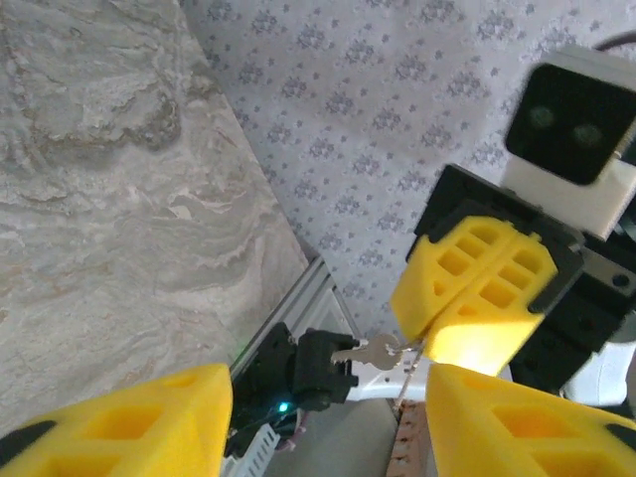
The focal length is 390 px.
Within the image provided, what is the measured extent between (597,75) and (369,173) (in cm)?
57.3

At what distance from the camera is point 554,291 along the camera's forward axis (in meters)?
0.139

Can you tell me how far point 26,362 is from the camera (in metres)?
0.315

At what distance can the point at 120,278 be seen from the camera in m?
0.407

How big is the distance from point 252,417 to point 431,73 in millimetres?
566

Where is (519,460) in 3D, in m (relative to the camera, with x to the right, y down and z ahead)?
(0.027, 0.031, 0.053)

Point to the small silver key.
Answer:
(370, 351)

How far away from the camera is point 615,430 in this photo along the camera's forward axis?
6.0 centimetres

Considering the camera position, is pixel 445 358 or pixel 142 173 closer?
pixel 445 358

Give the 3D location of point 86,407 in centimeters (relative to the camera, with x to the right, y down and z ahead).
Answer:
(-4.2, 3.0, 6.8)

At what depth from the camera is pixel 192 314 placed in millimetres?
475

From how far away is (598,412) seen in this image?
66mm

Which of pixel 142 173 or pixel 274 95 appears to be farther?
pixel 274 95

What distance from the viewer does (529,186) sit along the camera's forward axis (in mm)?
178

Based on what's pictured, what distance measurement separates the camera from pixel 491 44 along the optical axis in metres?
0.567

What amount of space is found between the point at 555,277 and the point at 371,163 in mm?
575

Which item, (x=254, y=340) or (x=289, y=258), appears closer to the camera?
(x=254, y=340)

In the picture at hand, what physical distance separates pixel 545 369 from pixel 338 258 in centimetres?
62.3
